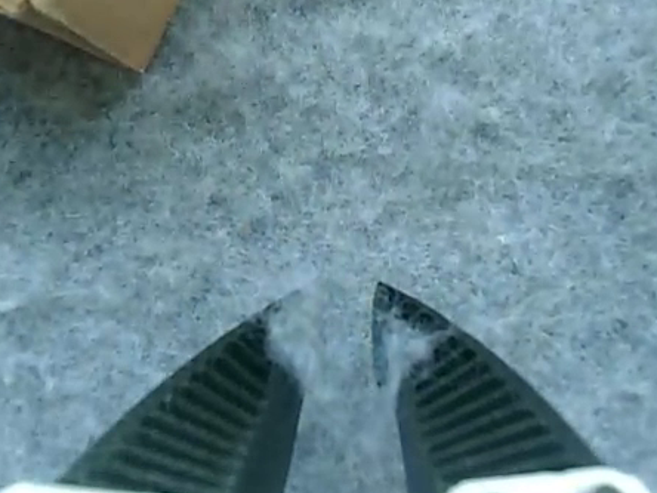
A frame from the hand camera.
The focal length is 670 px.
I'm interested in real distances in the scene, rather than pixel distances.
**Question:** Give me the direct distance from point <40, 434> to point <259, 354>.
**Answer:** Approx. 6.2 centimeters.

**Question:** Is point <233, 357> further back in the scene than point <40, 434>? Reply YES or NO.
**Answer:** NO.

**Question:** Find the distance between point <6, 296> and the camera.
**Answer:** Approx. 14.8 centimeters.

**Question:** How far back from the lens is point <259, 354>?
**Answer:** Approx. 11.6 centimeters.

